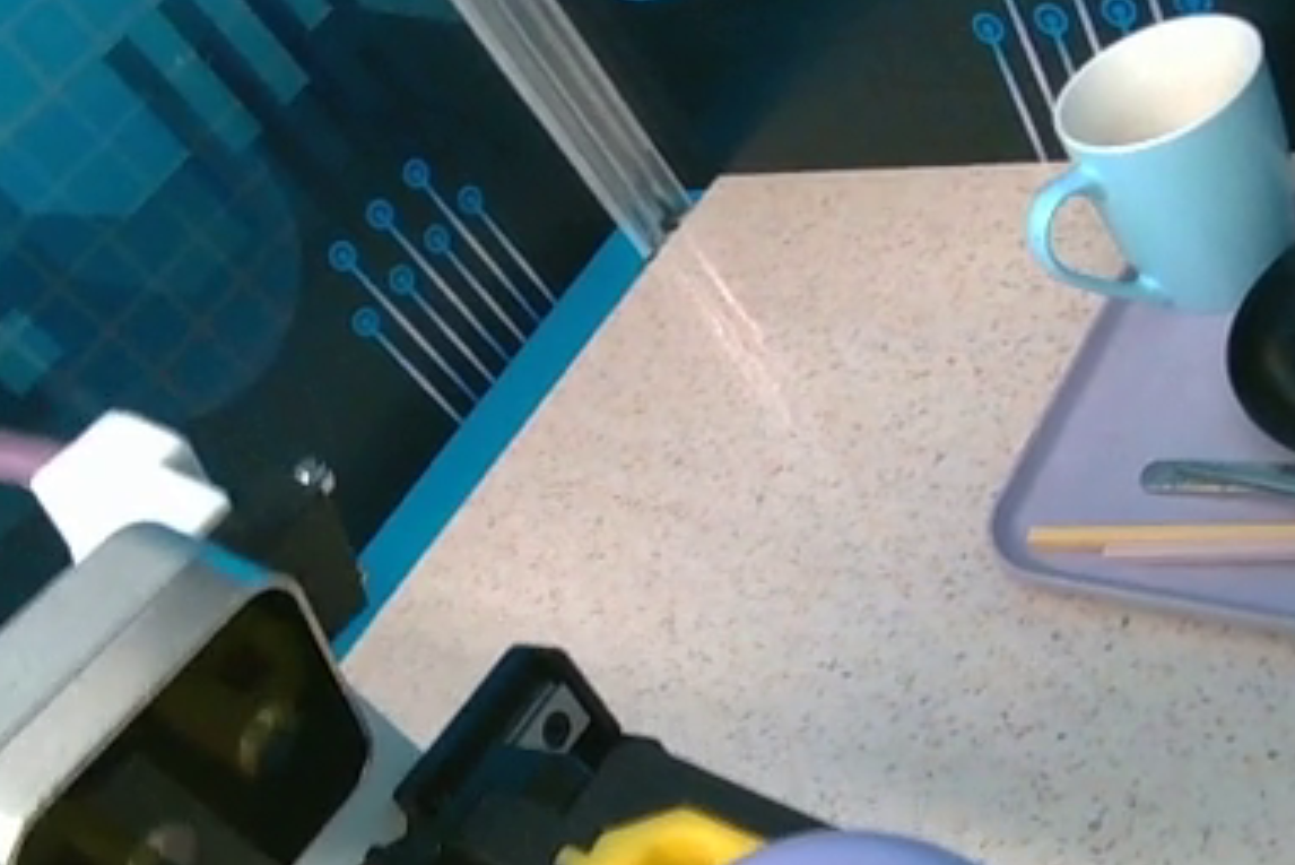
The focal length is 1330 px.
Question: Which half of the photo would you search to find the pale blue mug, right or left? Answer in JSON.
Answer: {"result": "right"}

Question: What sign is the pale blue mug's horizontal offset from centre if leftward counts as positive, positive or negative? Answer in JSON.
Answer: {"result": "negative"}

